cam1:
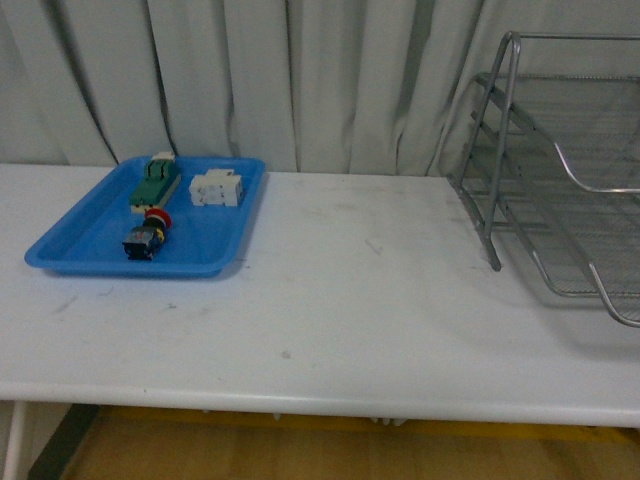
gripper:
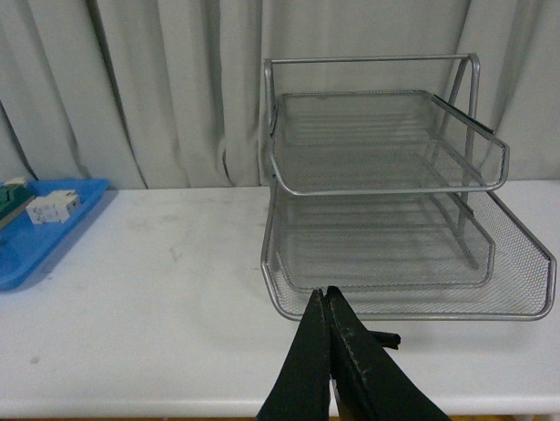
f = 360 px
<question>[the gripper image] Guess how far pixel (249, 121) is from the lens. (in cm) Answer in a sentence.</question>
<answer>Pixel (249, 121) has a depth from the camera of 64.4 cm.</answer>
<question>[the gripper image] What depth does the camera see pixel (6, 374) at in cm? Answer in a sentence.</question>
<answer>Relative to the camera, pixel (6, 374) sits at a depth of 38.8 cm.</answer>
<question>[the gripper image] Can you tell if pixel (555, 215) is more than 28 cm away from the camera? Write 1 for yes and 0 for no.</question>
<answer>1</answer>
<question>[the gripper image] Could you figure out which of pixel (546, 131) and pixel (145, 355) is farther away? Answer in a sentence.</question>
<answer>Comparing how far pixel (546, 131) and pixel (145, 355) are from the camera, the farther is pixel (546, 131).</answer>
